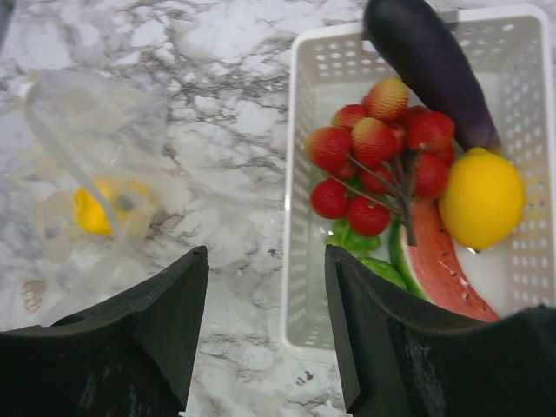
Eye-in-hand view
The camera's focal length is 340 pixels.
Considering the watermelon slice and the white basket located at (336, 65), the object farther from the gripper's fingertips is the white basket.
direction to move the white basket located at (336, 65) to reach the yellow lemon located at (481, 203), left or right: right
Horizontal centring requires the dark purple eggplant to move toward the left.
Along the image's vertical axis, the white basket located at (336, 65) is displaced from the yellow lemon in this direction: up.
